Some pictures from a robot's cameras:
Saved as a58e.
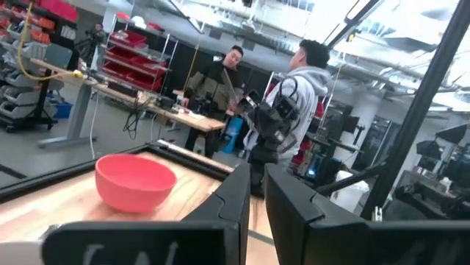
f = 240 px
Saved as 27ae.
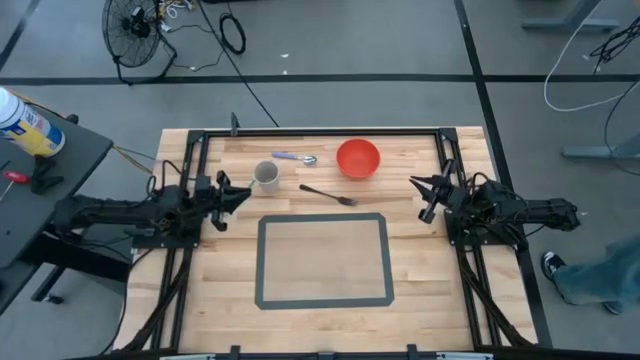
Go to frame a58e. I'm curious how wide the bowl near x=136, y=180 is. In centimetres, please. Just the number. 13.3
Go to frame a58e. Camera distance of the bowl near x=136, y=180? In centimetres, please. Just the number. 50.5
